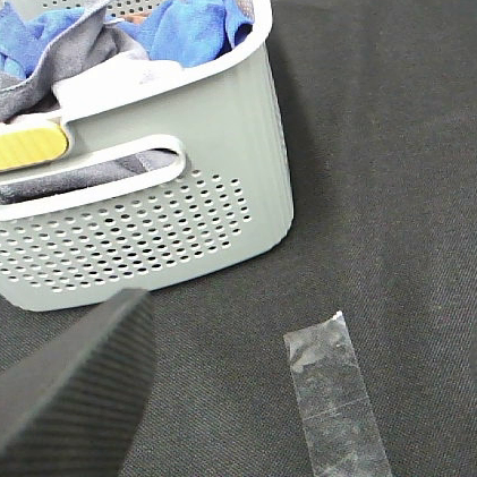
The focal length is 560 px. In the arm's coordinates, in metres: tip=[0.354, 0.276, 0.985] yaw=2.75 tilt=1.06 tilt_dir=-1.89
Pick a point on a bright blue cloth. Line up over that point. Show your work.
Bright blue cloth: pixel (192, 22)
Spot straight below the gripper: below the picture
Error right in the picture ≈ -0.126 m
Error up in the picture ≈ 0.378 m
Picture right, in the arm's axes = (cos(yaw), sin(yaw)) = (cos(2.75), sin(2.75)) = (-0.924, 0.382)
Picture up, in the arm's axes = (-sin(yaw), cos(yaw)) = (-0.382, -0.924)
Move = error right * picture right + error up * picture up = -0.126 * (-0.924, 0.382) + 0.378 * (-0.382, -0.924) = (-0.028, -0.397) m
Target = tip + move = (0.354, 0.276) + (-0.028, -0.397) = (0.326, -0.121) m
Length of the move = sqrt((-0.028)^2 + (-0.397)^2) = 0.398 m
Lined up before moving (within 0.02 m)? 0.398 >= 0.02, so no
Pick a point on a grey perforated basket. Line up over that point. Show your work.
Grey perforated basket: pixel (168, 235)
Spot straight below the gripper: below the picture
Error right in the picture ≈ -0.116 m
Error up in the picture ≈ 0.160 m
Picture right, in the arm's axes = (cos(yaw), sin(yaw)) = (cos(2.75), sin(2.75)) = (-0.924, 0.382)
Picture up, in the arm's axes = (-sin(yaw), cos(yaw)) = (-0.382, -0.924)
Move = error right * picture right + error up * picture up = -0.116 * (-0.924, 0.382) + 0.160 * (-0.382, -0.924) = (0.046, -0.192) m
Target = tip + move = (0.354, 0.276) + (0.046, -0.192) = (0.400, 0.084) m
Length of the move = sqrt(0.046^2 + (-0.192)^2) = 0.197 m
Lined up before moving (within 0.02 m)? 0.197 >= 0.02, so no
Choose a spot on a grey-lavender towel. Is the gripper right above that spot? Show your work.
Grey-lavender towel: pixel (79, 43)
Spot straight below the gripper: below the picture
Error right in the picture ≈ -0.200 m
Error up in the picture ≈ 0.316 m
Picture right, in the arm's axes = (cos(yaw), sin(yaw)) = (cos(2.75), sin(2.75)) = (-0.924, 0.382)
Picture up, in the arm's axes = (-sin(yaw), cos(yaw)) = (-0.382, -0.924)
Move = error right * picture right + error up * picture up = -0.200 * (-0.924, 0.382) + 0.316 * (-0.382, -0.924) = (0.064, -0.368) m
Target = tip + move = (0.354, 0.276) + (0.064, -0.368) = (0.418, -0.092) m
Length of the move = sqrt(0.064^2 + (-0.368)^2) = 0.374 m
Lined up (within 0.02 m)? 0.374 >= 0.02, so no
